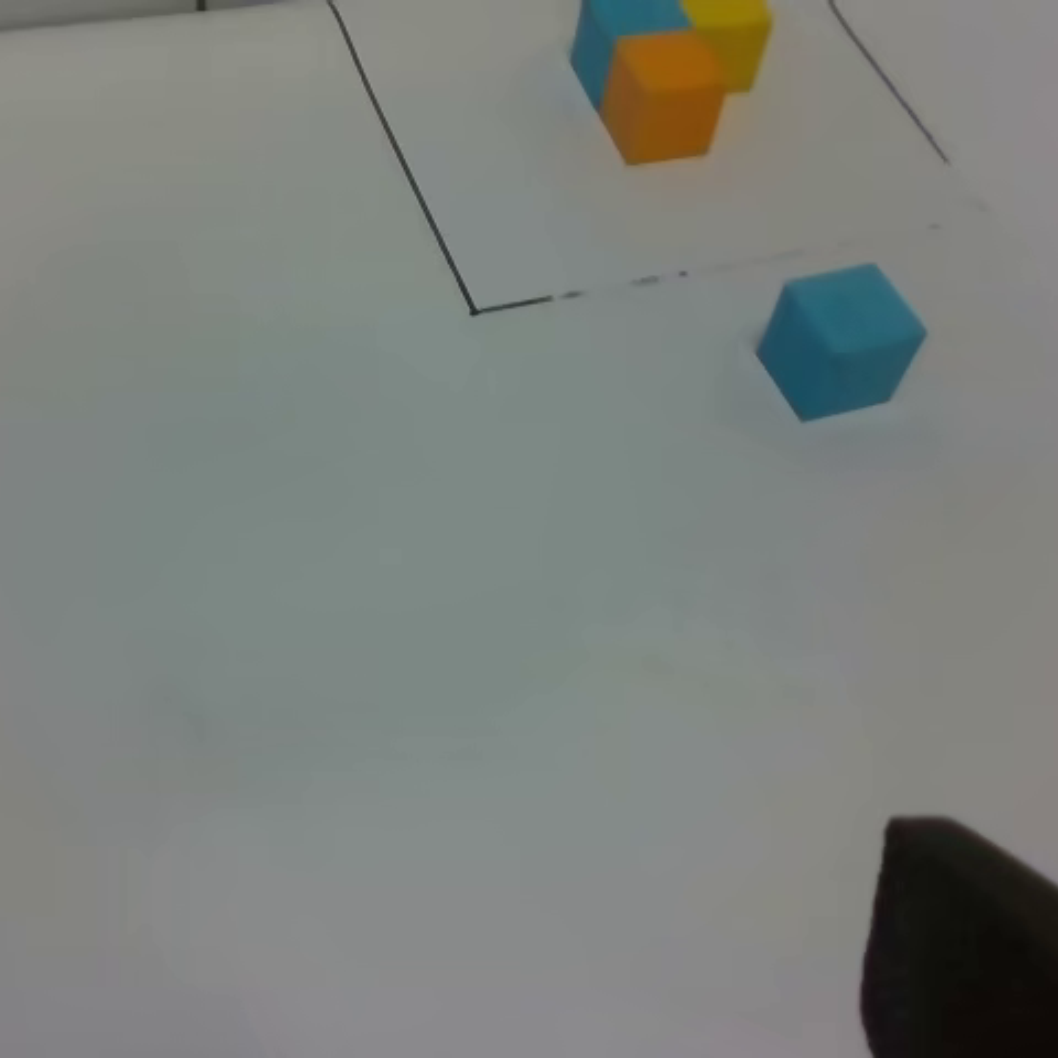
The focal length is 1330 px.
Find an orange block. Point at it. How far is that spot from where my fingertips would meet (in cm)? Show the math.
Where the fingertips would meet: pixel (427, 863), depth ≈ 12.4 cm
Orange block: pixel (666, 89), depth ≈ 56.7 cm
Ahead = object depth - fingertip depth = 56.7 - 12.4 = 44.3 cm
Right of the fingertips ≈ 11.3 cm
Down from the fingertips ≈ -21.9 cm
Straight-line distance = sqrt(ahead^2 + right^2 + down^2) = sqrt(44.3^2 + 11.3^2 + (-21.9)^2) = 50.7 cm
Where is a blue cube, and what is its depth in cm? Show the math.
Position in the image: (843, 340)
Edges: (762, 361), (918, 321)
Size in pixels = sqrt((918 - 762)^2 + (361 - 321)^2) = 161 px
Actual size ≈ 5.9 cm
Distance from the camera = focal length * actual size / size in pixels = 1330 * 5.9 / 161 = 48.7 cm
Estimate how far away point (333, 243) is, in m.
0.56
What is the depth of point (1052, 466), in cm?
50.8
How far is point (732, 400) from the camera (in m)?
0.52
